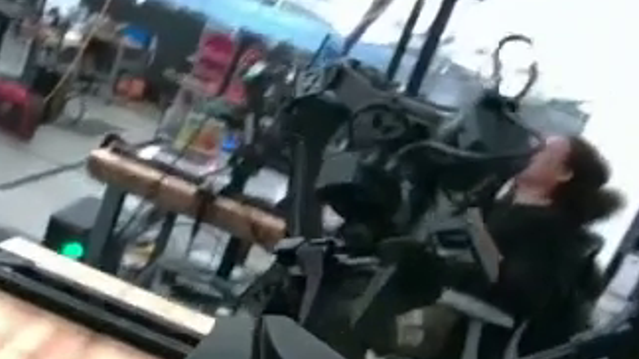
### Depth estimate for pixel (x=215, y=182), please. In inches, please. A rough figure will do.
76 in

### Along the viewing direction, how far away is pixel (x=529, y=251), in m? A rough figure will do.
2.26 m

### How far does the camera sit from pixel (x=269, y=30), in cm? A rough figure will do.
524 cm

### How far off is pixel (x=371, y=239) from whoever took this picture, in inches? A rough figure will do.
21 in

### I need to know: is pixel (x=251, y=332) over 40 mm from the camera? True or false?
True

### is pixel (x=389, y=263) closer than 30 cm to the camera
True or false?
False

